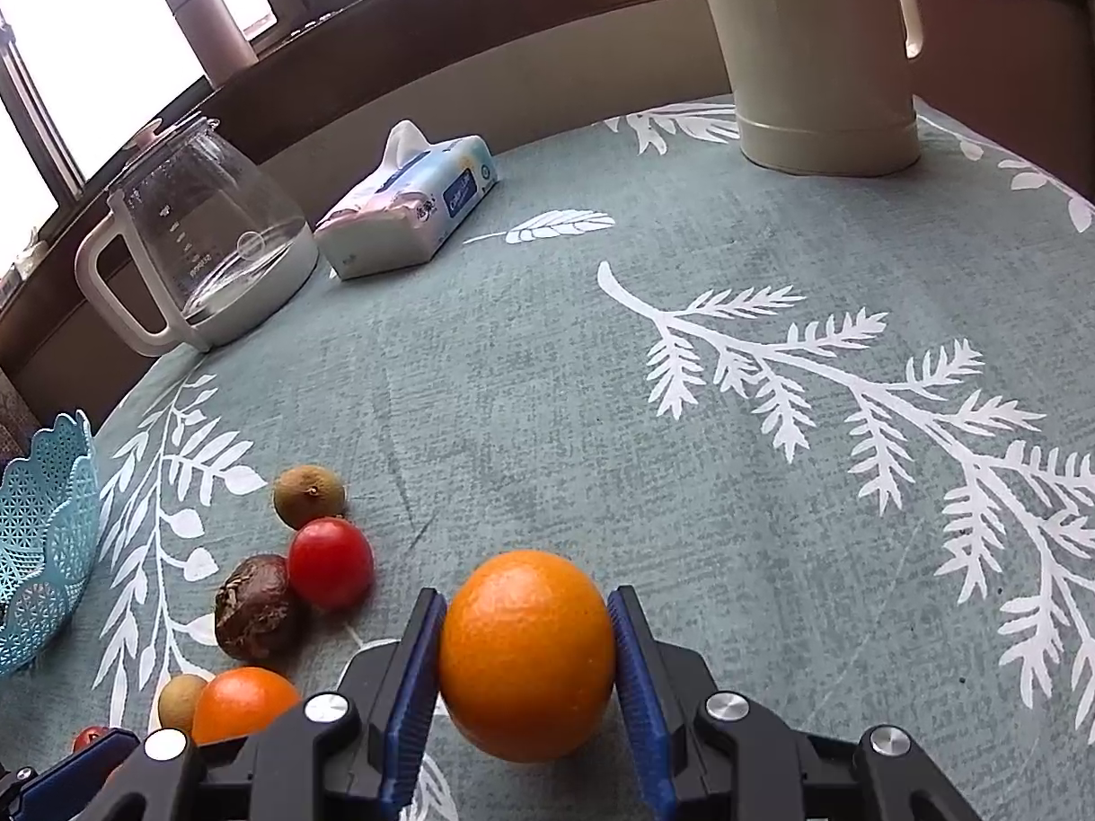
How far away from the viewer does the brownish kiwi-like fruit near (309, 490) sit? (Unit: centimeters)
Looks like 19.6 centimeters.
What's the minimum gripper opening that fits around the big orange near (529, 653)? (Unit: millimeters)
Just about 34 millimeters.
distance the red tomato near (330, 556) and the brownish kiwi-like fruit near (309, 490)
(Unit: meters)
Close to 0.038 meters.
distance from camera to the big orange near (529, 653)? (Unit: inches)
It's 3.8 inches away.
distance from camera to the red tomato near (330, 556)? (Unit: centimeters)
It's about 16.9 centimeters away.
